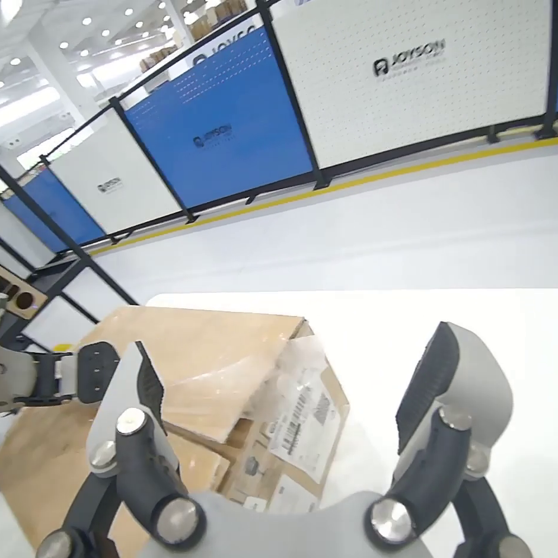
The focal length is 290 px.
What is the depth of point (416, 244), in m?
1.463
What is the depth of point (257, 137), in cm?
223.6
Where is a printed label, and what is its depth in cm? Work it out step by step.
Position in the image: (305, 431)
Edge pixels: (293, 464), (321, 380)
Apparent size = √((321 − 293)² + (464 − 380)²) = 89 px
True size ≈ 7.6 cm
Depth = focal length × true size ÷ apparent size = 290 × 7.6 ÷ 89 = 24.8 cm
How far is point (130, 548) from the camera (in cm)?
16.9
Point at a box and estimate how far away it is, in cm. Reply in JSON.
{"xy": [255, 407], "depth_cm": 20.3}
